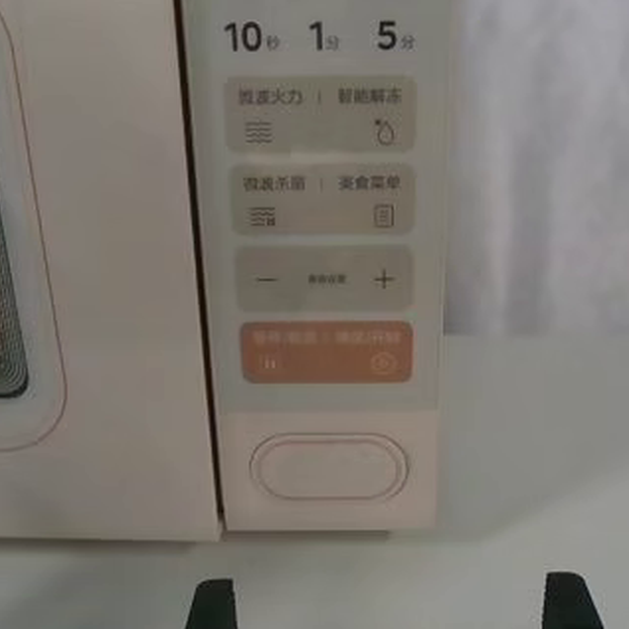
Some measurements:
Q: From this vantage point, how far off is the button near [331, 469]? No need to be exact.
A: Looks like 29 centimetres.
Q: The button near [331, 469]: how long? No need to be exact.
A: Approximately 6 centimetres.
